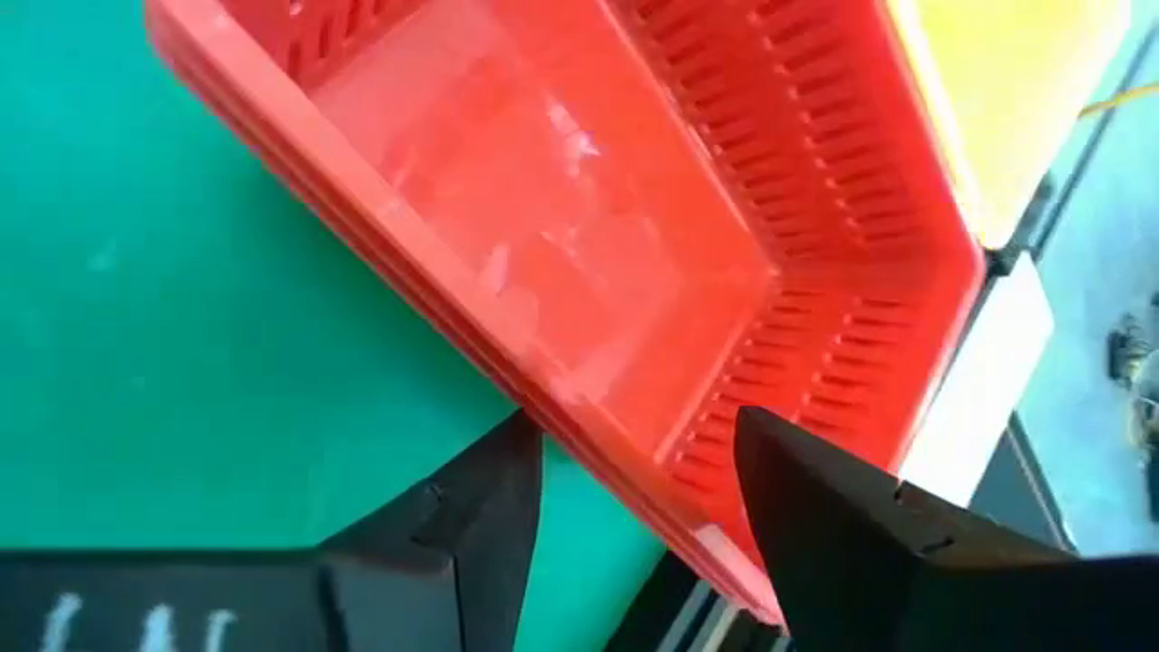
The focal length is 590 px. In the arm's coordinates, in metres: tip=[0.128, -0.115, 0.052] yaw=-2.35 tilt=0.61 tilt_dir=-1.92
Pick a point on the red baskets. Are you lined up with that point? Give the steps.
Red baskets: pixel (545, 200)
Where the gripper would land, going straight down: (500, 371)
Gap right in the image ≈ 0.013 m
Gap up in the image ≈ 0.047 m
Image right, in the arm's axes = (cos(yaw), sin(yaw)) = (cos(-2.35), sin(-2.35)) = (-0.703, -0.711)
Image up, in the arm's axes = (-sin(yaw), cos(yaw)) = (0.711, -0.703)
Move = gap right × image right + gap up × image up = 0.013 × (-0.703, -0.711) + 0.047 × (0.711, -0.703) = (0.024, -0.042) m
Goal = tip + move = (0.128, -0.115) + (0.024, -0.042) = (0.152, -0.157) m
Distance to move = √(0.024² + (-0.042)²) = 0.048 m
Lined up (within 0.02 m)? 0.048 ≥ 0.02, so no
